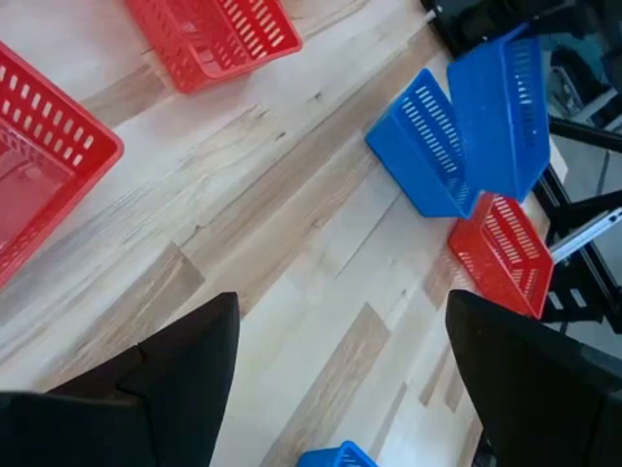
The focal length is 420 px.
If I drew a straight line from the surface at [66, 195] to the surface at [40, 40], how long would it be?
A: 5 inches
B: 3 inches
A
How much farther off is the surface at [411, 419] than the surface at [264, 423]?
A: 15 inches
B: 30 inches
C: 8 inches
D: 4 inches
D
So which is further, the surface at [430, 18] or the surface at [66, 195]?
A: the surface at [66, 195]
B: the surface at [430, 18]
B
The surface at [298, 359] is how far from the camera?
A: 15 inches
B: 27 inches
A
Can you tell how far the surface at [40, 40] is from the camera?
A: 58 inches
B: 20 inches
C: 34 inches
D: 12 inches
D
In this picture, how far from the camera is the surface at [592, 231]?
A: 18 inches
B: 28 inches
B
